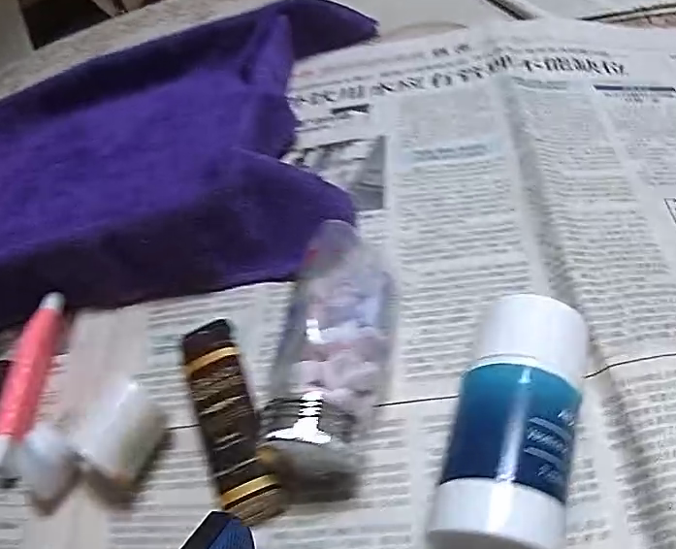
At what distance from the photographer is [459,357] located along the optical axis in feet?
0.66

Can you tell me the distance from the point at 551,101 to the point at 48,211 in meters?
0.29

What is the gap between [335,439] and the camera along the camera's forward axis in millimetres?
163

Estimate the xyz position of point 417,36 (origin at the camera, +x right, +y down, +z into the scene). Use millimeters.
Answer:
(46, -163, 383)

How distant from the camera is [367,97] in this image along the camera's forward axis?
0.34m

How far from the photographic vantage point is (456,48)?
1.161 feet

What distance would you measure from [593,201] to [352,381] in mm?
136

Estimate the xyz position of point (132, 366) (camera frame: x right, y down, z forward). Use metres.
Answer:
(-0.087, 0.035, 0.237)

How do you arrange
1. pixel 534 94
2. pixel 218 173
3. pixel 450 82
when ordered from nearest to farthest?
pixel 218 173
pixel 534 94
pixel 450 82

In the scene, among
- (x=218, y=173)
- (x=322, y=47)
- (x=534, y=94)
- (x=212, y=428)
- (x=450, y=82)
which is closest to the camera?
(x=212, y=428)

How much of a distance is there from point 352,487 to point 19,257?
0.617 ft

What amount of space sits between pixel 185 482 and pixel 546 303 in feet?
0.44

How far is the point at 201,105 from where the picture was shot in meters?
0.37

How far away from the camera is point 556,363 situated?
156 mm

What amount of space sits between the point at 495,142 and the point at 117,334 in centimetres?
19.6

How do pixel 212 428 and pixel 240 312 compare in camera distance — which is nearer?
pixel 212 428

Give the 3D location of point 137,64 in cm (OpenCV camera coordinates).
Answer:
(-15.2, -15.1, 39.9)

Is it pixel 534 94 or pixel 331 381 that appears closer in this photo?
pixel 331 381

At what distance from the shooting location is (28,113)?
42.2 cm

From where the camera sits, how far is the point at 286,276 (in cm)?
24.6

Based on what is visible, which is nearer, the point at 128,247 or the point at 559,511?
the point at 559,511

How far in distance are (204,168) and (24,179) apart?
0.524 feet

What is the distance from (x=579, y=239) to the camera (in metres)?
0.22
